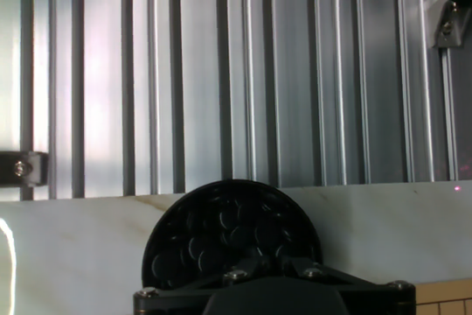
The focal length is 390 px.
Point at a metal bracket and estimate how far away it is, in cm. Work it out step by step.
Location: (24, 165)
Edge pixels: (24, 152), (24, 186)
Size in the image = 186 − 152 = 34 px
True size ≈ 2.7 cm
Distance from the camera = focal length × true size / size in the image = 390 × 2.7 / 34 = 31.0 cm
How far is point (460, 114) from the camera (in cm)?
36.6
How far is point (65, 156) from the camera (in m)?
0.329
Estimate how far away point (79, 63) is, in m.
0.336
